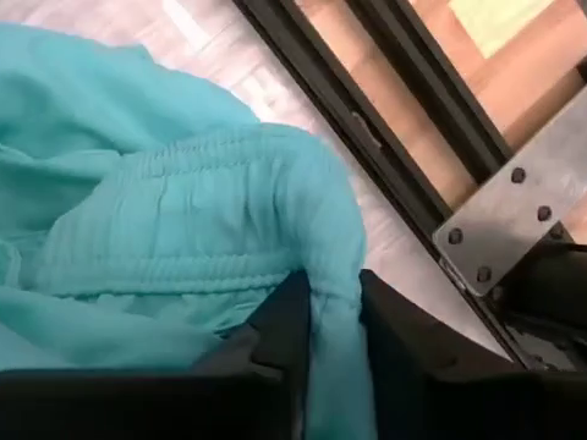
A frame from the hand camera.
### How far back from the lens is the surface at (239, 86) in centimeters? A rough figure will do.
Around 22 cm.

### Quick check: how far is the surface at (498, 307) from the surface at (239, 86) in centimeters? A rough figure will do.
Around 20 cm.

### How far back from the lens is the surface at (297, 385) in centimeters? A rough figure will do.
Around 7 cm.

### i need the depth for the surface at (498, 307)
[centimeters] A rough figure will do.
Around 24 cm.

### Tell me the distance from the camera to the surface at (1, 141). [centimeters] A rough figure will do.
Around 16 cm.

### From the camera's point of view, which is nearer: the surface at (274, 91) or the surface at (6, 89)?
The surface at (6, 89).

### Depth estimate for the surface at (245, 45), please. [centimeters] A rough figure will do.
Around 22 cm.

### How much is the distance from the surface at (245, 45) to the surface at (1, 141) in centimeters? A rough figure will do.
Around 13 cm.

